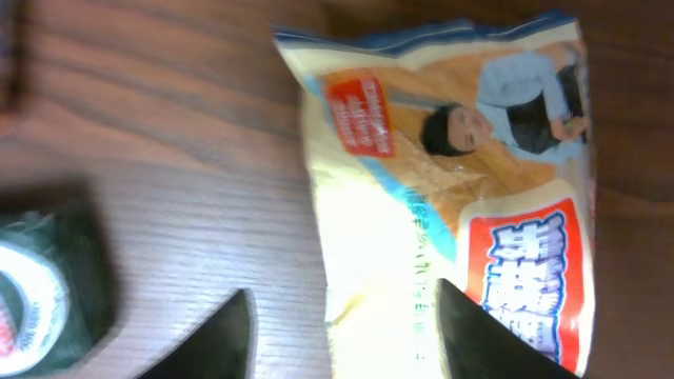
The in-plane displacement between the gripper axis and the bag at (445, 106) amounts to 3.8 centimeters right and 4.8 centimeters up.
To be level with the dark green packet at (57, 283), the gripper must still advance 2.7 centimeters.
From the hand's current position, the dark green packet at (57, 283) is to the left.
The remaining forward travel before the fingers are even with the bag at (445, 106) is 4.5 centimeters.
